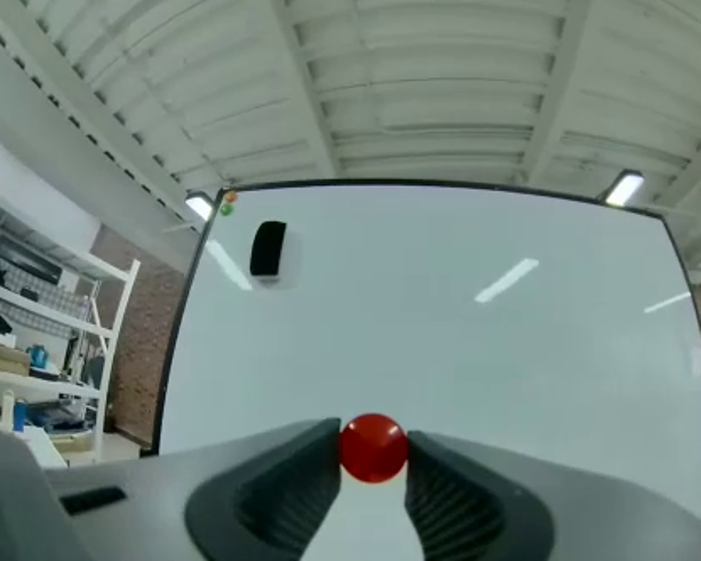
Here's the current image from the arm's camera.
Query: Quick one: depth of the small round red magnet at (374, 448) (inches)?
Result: 3.7
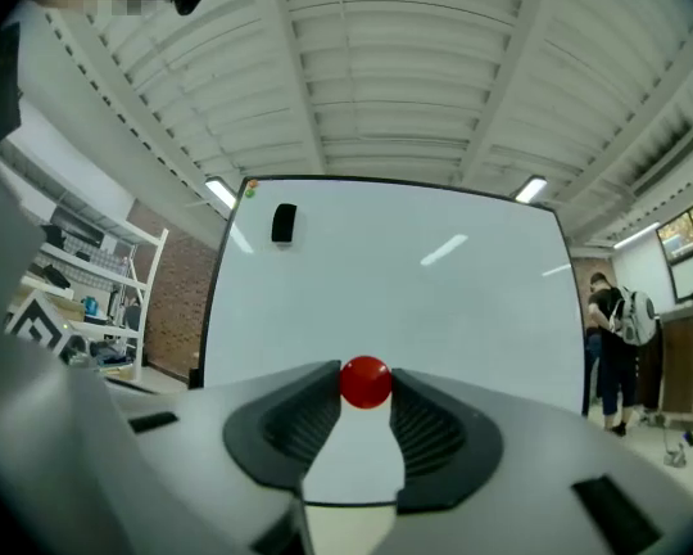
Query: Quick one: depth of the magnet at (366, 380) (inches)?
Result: 4.1
